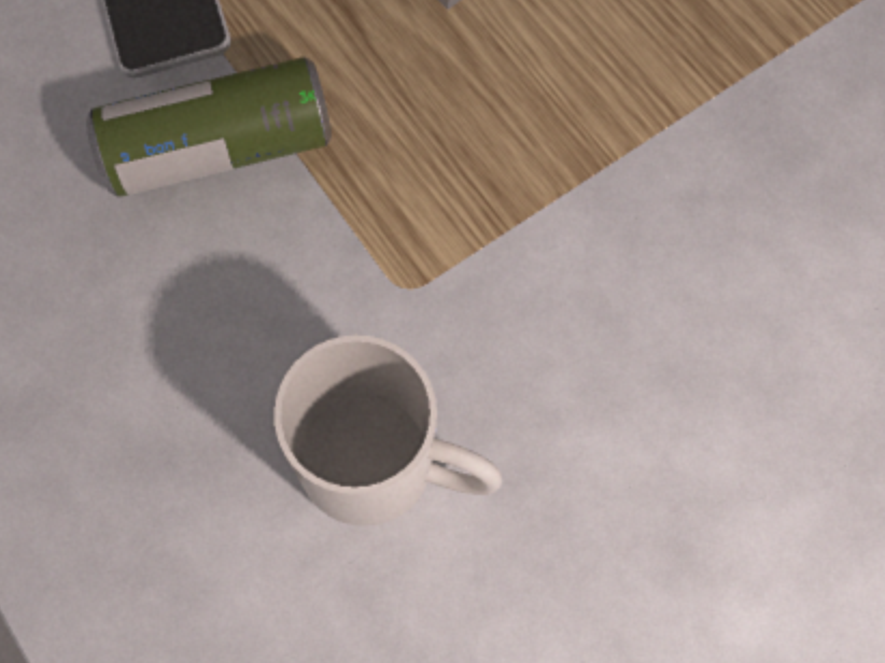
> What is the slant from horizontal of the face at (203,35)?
About 0 degrees.
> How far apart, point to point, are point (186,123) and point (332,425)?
About 187 millimetres.
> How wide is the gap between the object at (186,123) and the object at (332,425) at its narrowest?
About 144 millimetres.
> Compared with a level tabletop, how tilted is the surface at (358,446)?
About 0 degrees.
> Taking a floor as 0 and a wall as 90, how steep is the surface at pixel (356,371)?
About 90 degrees.
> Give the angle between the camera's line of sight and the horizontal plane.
About 72 degrees.
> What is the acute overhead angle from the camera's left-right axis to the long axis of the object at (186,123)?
About 16 degrees.
